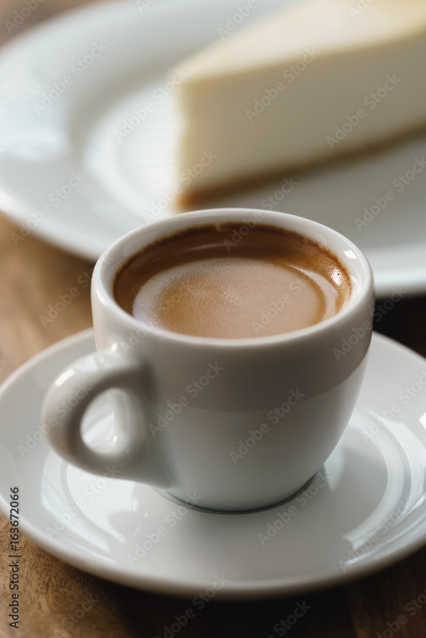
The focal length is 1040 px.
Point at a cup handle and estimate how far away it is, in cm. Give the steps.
Location: (133, 418)
Opposite edges: (69, 365), (159, 487)
Size in the image = √((159 − 69)² + (487 − 365)²) = 152 px
Physical size ≈ 3.3 cm
Depth = focal length × physical size / size in the image = 1040 × 3.3 / 152 = 22.6 cm
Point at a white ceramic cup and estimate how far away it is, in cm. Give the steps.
Location: (216, 387)
Opposite edges: (45, 420), (366, 351)
Size in the image = √((366 − 45)² + (420 − 351)²) = 328 px
Physical size ≈ 7.3 cm
Depth = focal length × physical size / size in the image = 1040 × 7.3 / 328 = 23.1 cm
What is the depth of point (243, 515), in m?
0.241
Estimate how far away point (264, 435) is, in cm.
23.0
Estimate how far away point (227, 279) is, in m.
0.257
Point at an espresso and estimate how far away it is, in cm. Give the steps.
Location: (232, 282)
Opposite edges: (114, 286), (349, 281)
Size in the image = √((349 − 114)² + (286 − 281)²) = 235 px
Physical size ≈ 5.8 cm
Depth = focal length × physical size / size in the image = 1040 × 5.8 / 235 = 25.7 cm
